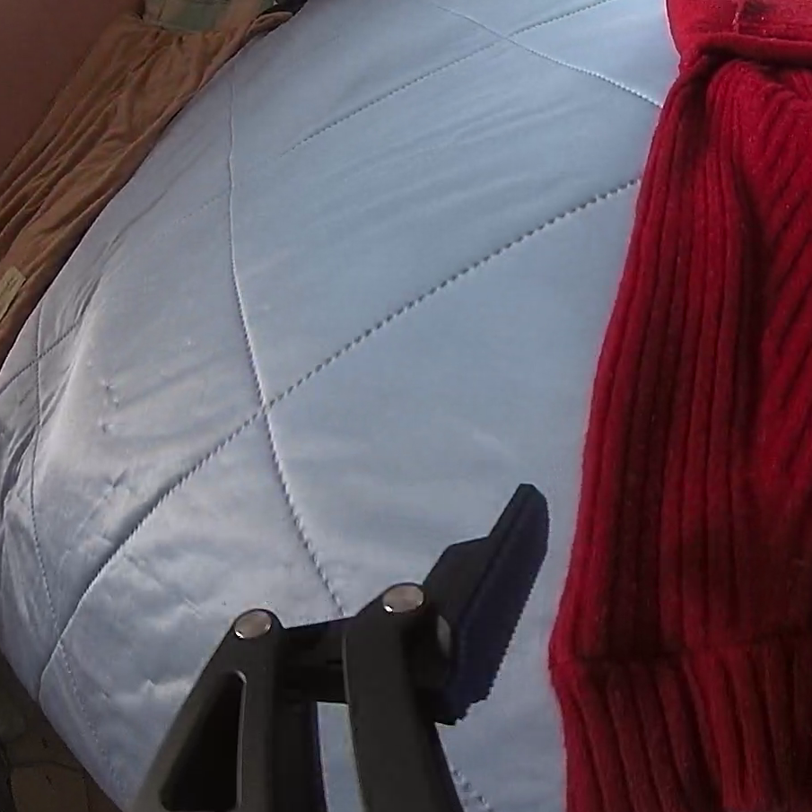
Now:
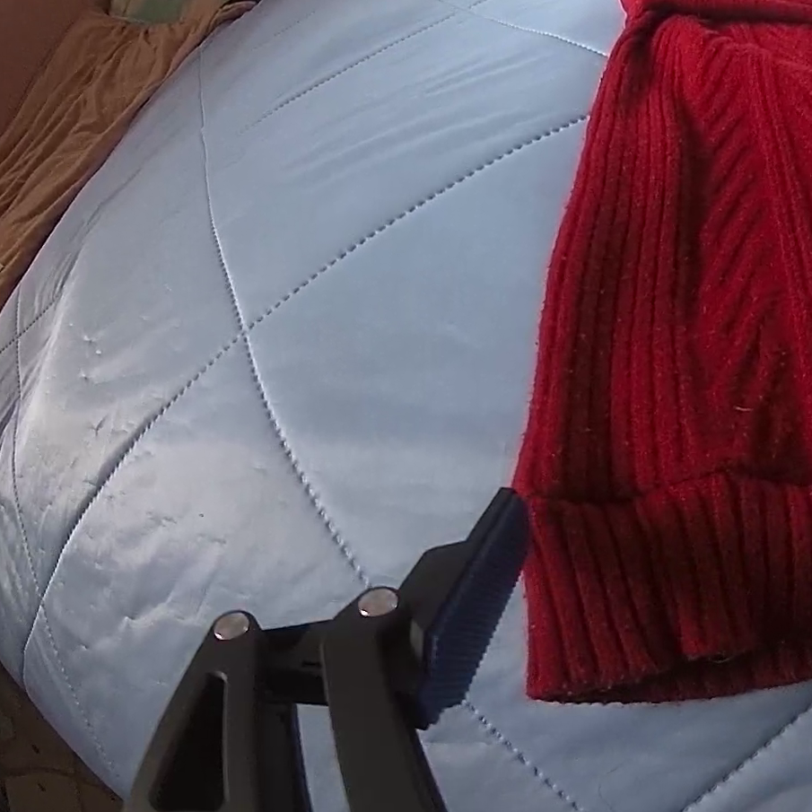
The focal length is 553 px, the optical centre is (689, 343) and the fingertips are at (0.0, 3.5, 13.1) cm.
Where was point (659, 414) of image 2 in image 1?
[710, 572]
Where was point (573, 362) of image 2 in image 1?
[620, 509]
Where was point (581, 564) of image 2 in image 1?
[623, 726]
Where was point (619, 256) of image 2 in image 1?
[672, 374]
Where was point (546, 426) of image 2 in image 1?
[589, 584]
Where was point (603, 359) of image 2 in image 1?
[652, 501]
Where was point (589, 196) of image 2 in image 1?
[639, 296]
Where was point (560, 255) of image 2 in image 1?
[606, 370]
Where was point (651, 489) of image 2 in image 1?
[700, 649]
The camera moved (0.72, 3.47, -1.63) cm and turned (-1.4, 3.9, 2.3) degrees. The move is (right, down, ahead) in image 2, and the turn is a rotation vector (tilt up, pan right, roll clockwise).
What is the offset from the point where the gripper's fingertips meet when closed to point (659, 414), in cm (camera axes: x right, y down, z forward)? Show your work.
Same point in image 1: (710, 572)
Lens distortion: small
Corrected for the turn = (710, 572) rotated by (1.4, -3.9, -2.3) degrees = (681, 556)
Shift in y = 556 - 414 = 142 px
Pixels from centre = 556 - 343 = 213 px
Depth = (focal length · move down - pixels from centre · move ahead) / shift = (553 · 3.47 - 213 · (-1.63)) / 142 = (1918.91 - (-347.19)) / 142 = 2266.1 / 142 = 16.0 cm
Right of the camera = (x - centre x) · depth / focal length = (659 - 689) · 16.0 / 553 = -0.9 cm
Down from the camera = (y - centre y) · depth / focal length = (414 - 343) · 16.0 / 553 = 2.1 cm
From the fingertips = (right, down, depth) - fingertips = (-0.9, 2.1, 16.0) - (0.0, 3.5, 13.1) = (-0.9, -1.4, 2.9) cm
Between the fingers? no
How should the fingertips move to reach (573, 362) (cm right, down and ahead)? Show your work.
Same point in image 1: (620, 509)
Lens distortion: small
Corrected for the turn = (620, 509) rotated by (1.4, -3.9, -2.3) degrees = (589, 499)
Shift in y = 499 - 362 = 137 px
Pixels from centre = 499 - 343 = 156 px
Depth = (focal length · move down - pixels from centre · move ahead) / shift = (553 · 3.47 - 156 · (-1.63)) / 137 = (1918.91 - (-254.28)) / 137 = 2173.19 / 137 = 15.9 cm
Right of the camera = (x - centre x) · depth / focal length = (573 - 689) · 15.9 / 553 = -3.3 cm
Down from the camera = (y - centre y) · depth / focal length = (362 - 343) · 15.9 / 553 = 0.5 cm
From the fingertips = (right, down, depth) - fingertips = (-3.3, 0.5, 15.9) - (0.0, 3.5, 13.1) = (-3.3, -3.0, 2.8) cm
Between the fingers? no
